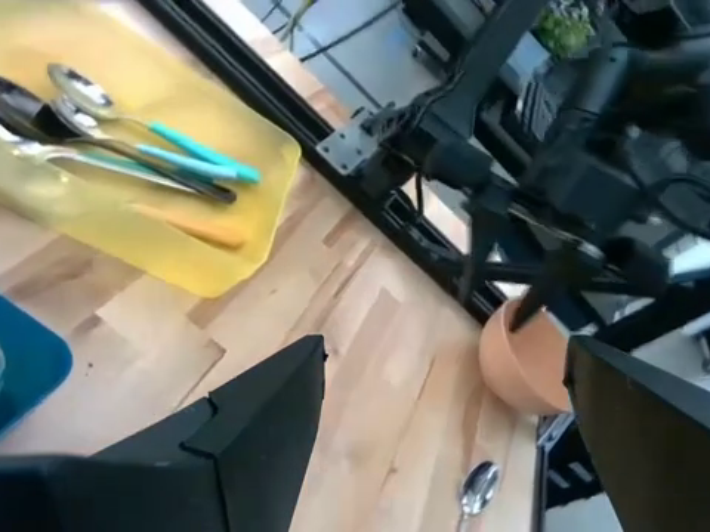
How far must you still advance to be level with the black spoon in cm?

27.4

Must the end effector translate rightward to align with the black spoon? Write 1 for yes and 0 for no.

0

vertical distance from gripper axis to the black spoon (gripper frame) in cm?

up: 4.6

